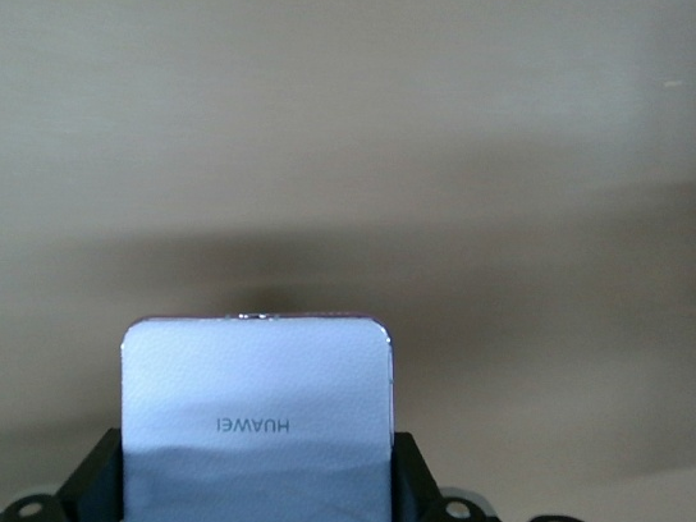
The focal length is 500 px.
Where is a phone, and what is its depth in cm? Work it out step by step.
Location: (259, 427)
Endpoints: (123, 438), (392, 438)
Size in the image = 392 - 123 = 269 px
Physical size: about 7.3 cm
Depth = focal length * physical size / size in the image = 500 * 7.3 / 269 = 13.6 cm
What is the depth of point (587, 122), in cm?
30.4
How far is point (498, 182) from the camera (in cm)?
29.8
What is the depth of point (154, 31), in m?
0.242
